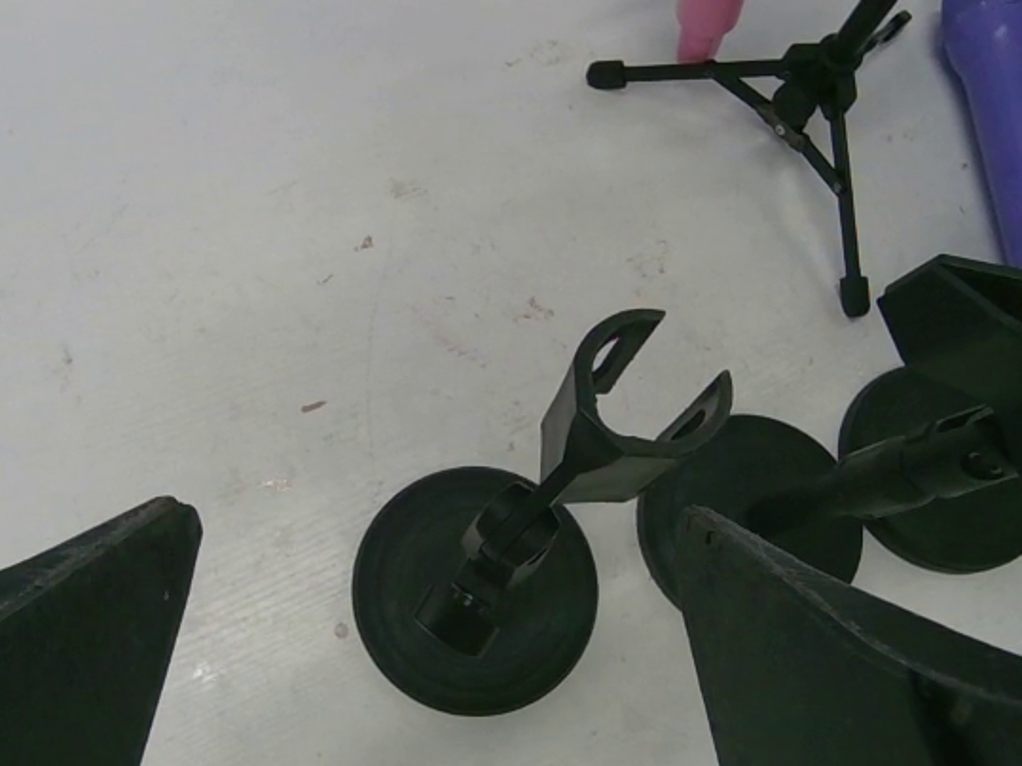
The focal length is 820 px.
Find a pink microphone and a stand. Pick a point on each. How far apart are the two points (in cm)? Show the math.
Pink microphone: at (702, 46), depth ≈ 43.0 cm
Stand: at (1019, 440), depth ≈ 20.6 cm
Difference across the image ≈ 20.5 cm
Depth difference = 43.0 - 20.6 = 22.4 cm
Straight-line distance = √(difference across the image² + depth difference²) = √(20.5² + 22.4²) = 30.4 cm
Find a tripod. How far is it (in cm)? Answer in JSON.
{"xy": [814, 71], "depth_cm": 40.4}
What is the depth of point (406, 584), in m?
0.378
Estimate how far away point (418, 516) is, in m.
0.389
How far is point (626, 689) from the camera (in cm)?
38.6
